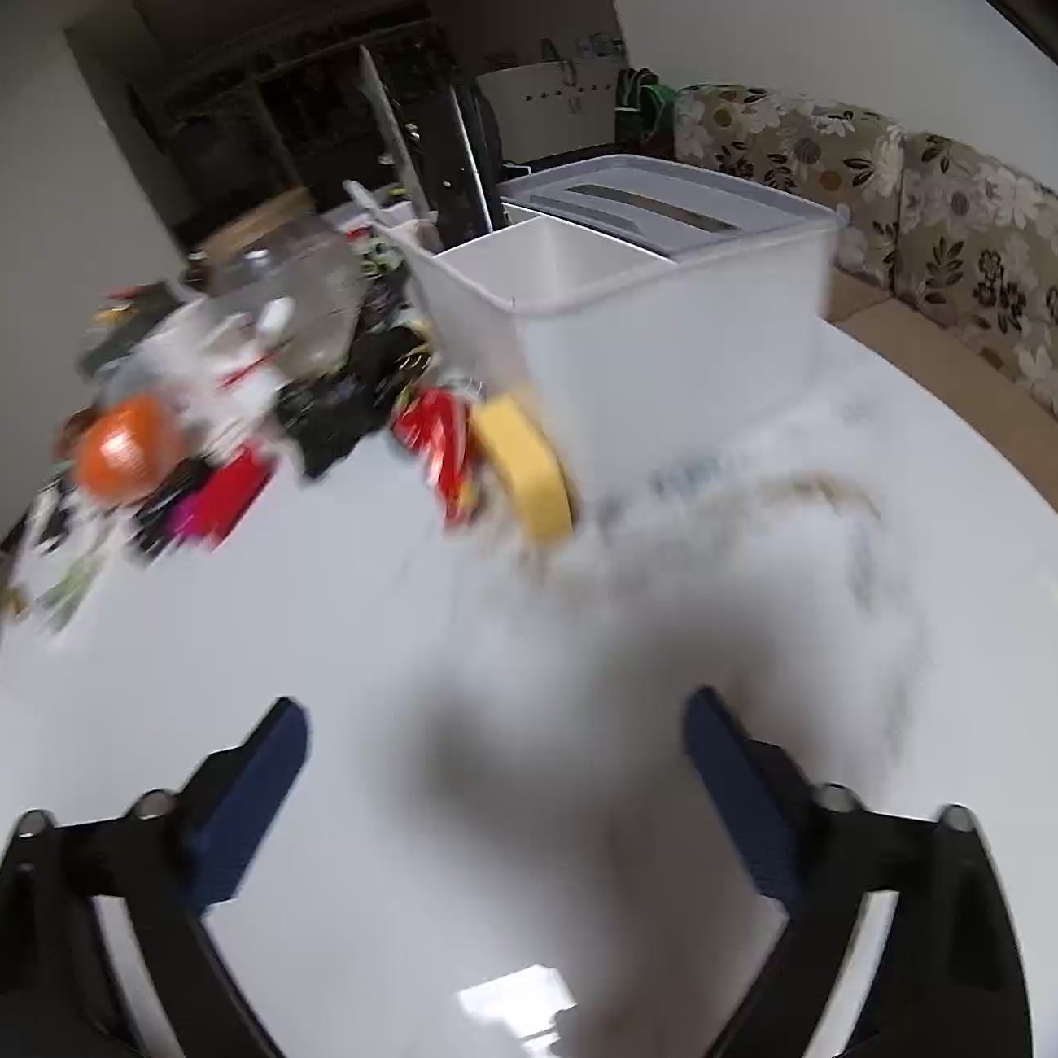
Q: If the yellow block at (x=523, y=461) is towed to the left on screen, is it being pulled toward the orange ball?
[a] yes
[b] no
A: [a]
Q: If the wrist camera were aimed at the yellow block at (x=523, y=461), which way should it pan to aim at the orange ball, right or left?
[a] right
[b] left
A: [b]
